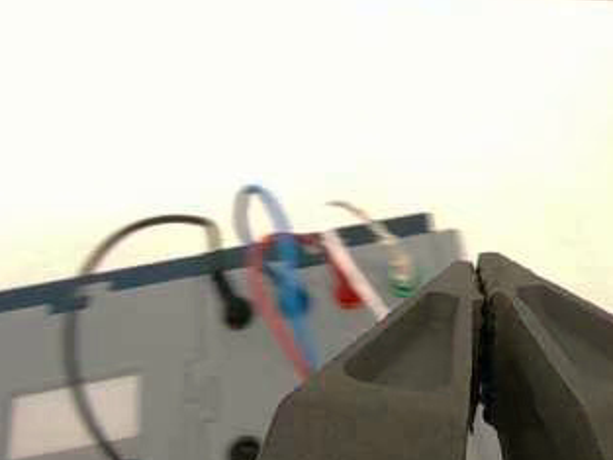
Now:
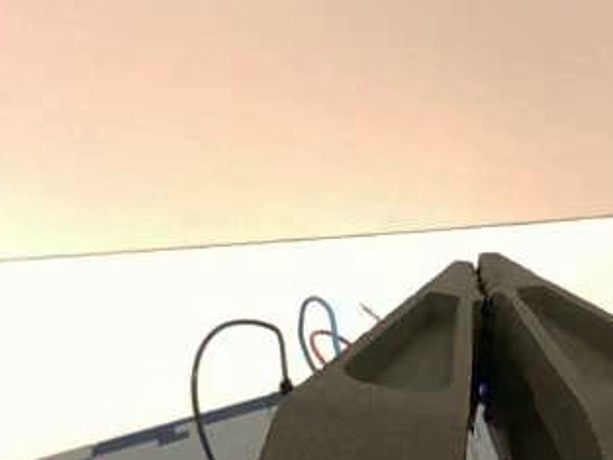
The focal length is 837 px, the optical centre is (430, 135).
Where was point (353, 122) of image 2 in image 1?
out of view
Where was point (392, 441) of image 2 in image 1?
on the gripper
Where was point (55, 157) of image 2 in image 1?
out of view
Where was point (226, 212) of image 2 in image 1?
out of view
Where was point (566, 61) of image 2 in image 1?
out of view
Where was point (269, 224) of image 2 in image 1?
out of view
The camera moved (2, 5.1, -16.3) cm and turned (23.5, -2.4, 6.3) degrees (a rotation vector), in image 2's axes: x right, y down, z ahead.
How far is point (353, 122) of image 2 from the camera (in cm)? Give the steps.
In image 1: out of view, so can't triangulate
Depth by eye: about 66.9 cm
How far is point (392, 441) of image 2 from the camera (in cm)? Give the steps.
In image 1: it moves with the camera, so can't triangulate
Depth by eye: about 7.6 cm
